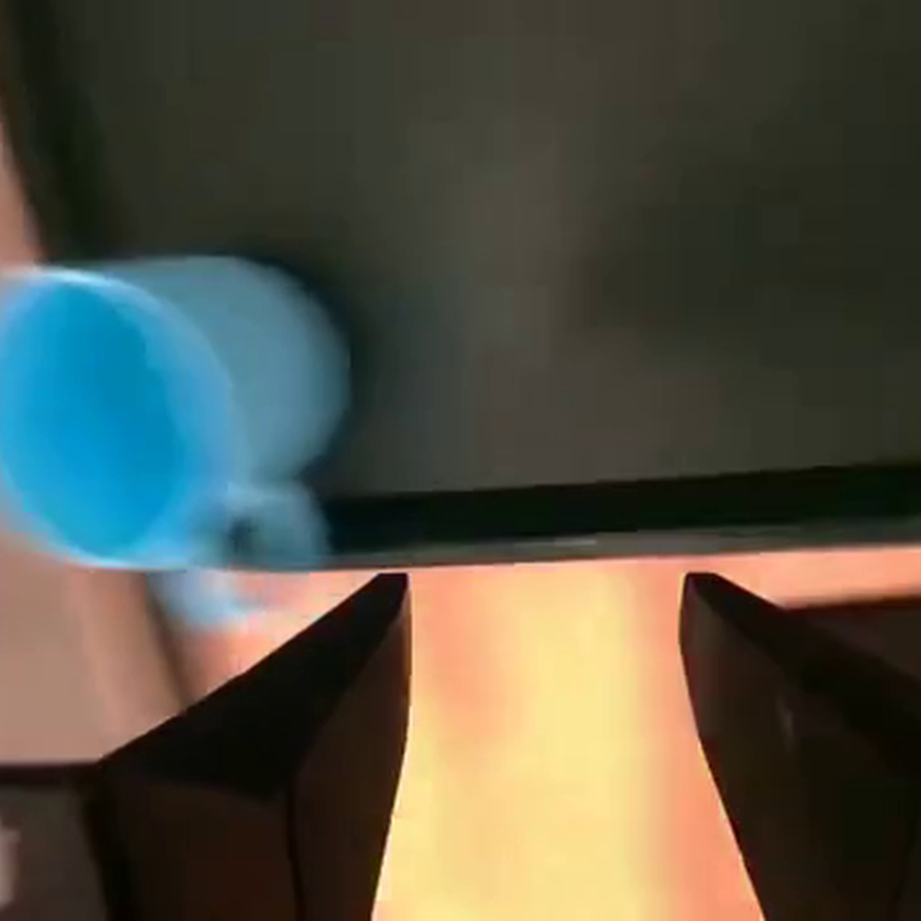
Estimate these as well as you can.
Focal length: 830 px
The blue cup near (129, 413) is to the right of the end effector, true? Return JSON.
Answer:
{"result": false}
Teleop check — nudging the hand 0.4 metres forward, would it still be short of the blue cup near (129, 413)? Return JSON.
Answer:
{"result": false}
